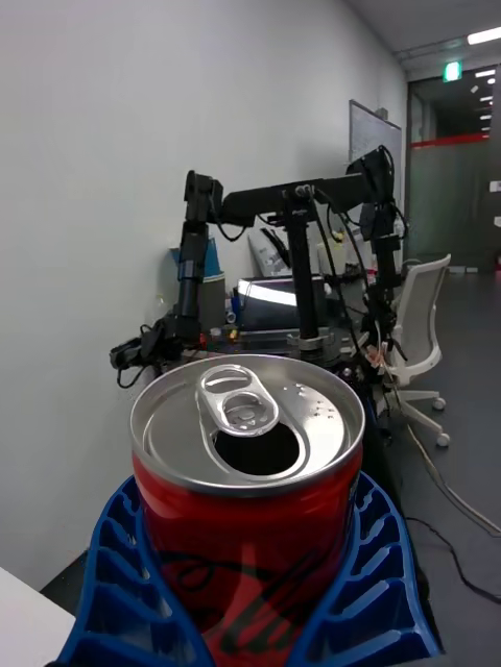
<question>What distance is the spot at <74, 429> from the camera at?
1. 4.7 ft
2. 16.8 ft
3. 31.8 ft
4. 8.9 ft</question>
<answer>1</answer>
<question>What distance is the spot at <43, 65> from the camera at?
1. 6.8 ft
2. 4.0 ft</question>
<answer>2</answer>
<question>What distance is the spot at <316, 168> from the camera at?
1. 19.5 ft
2. 72.2 ft
3. 10.1 ft
4. 37.5 ft</question>
<answer>3</answer>
<question>What distance is the spot at <74, 245> from the camera at?
1. 3.1 ft
2. 2.1 ft
3. 4.5 ft</question>
<answer>3</answer>
